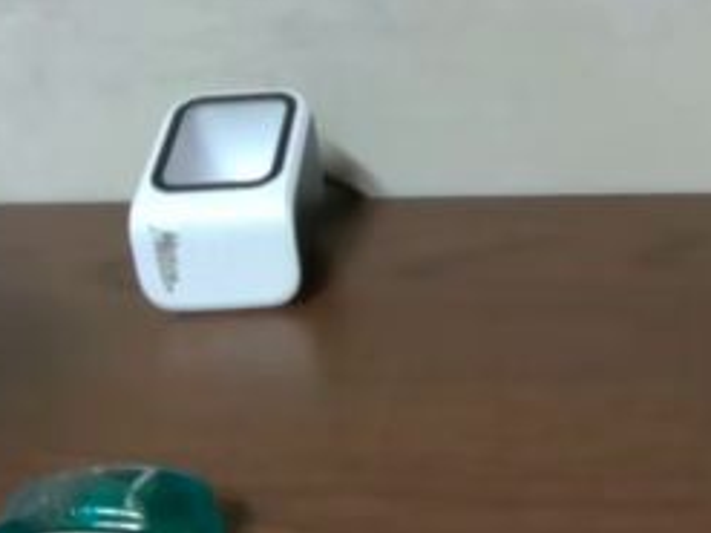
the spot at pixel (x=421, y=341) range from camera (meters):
0.474
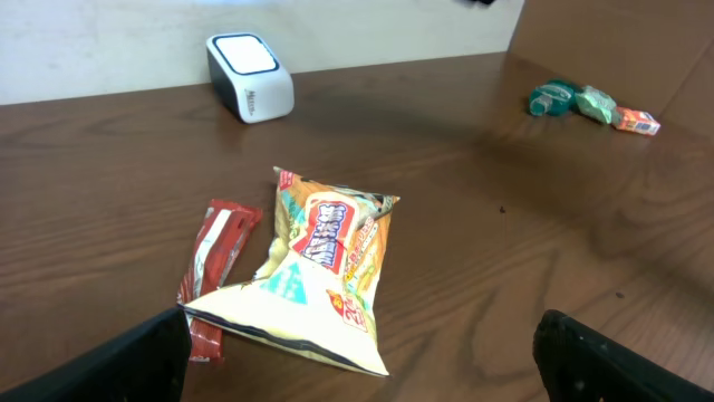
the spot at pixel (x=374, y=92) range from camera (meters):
0.667
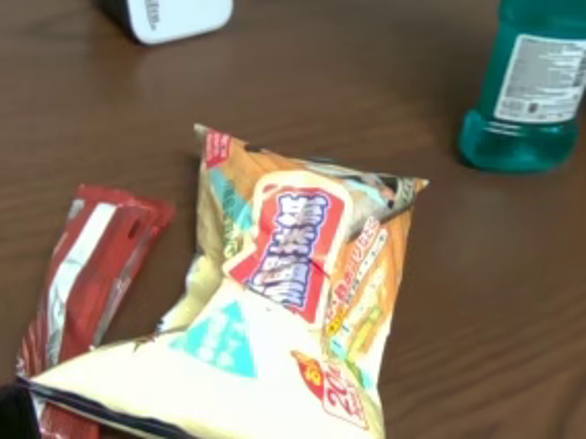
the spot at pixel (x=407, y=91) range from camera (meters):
0.510
